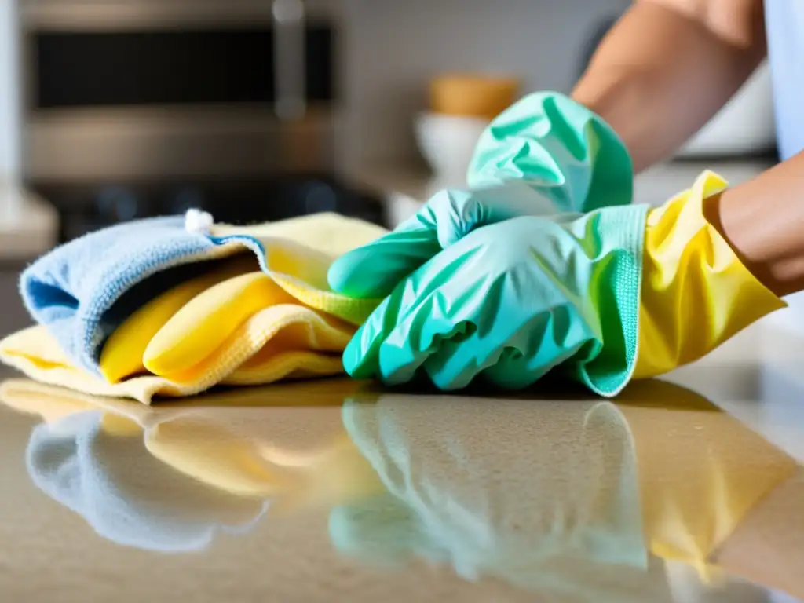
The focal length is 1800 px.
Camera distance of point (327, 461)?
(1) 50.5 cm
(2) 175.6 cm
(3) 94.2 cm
(3)
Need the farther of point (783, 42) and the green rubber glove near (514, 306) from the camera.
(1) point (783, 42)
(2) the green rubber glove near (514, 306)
(1)
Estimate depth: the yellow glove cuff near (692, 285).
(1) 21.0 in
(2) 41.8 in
(2)
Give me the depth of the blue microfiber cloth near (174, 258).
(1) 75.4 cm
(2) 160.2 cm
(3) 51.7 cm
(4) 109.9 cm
(4)
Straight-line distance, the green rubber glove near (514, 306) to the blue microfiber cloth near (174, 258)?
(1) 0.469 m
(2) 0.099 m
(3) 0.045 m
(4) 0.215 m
(4)
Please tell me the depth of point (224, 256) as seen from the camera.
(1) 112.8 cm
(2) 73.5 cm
(1)
